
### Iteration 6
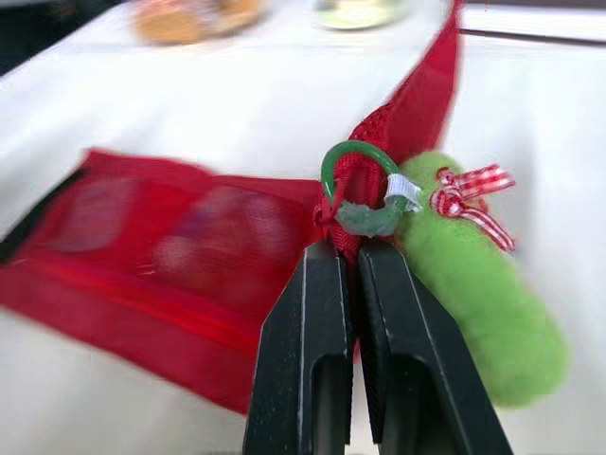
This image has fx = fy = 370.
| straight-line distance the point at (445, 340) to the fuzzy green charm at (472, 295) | 3.3 centimetres |
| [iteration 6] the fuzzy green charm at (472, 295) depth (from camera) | 8.8 centimetres |

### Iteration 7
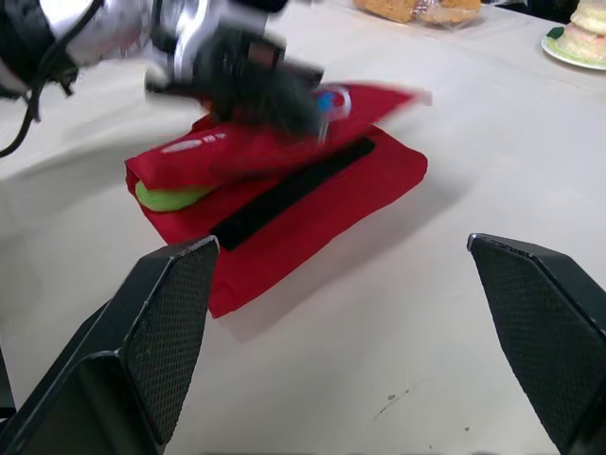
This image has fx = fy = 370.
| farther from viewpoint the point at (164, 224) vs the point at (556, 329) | the point at (164, 224) |
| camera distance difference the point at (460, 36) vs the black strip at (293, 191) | 26.4 centimetres |
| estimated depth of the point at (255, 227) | 24.1 centimetres |
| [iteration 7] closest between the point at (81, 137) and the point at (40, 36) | the point at (40, 36) |
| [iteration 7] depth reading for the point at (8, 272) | 26.0 centimetres |
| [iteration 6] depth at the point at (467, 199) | 10.1 centimetres |
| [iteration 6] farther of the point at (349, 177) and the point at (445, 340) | the point at (349, 177) |
